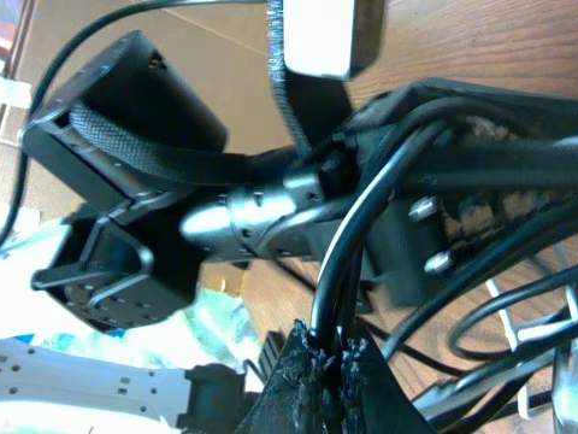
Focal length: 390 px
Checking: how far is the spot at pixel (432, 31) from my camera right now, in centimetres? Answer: 48.2
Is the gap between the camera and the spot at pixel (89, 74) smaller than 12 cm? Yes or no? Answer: no
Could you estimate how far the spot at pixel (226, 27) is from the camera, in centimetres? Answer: 90.7
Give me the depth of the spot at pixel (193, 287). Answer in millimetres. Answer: 213
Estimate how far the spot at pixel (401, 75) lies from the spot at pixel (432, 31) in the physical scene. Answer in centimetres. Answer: 6.8
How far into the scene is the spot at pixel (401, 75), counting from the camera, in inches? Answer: 20.9
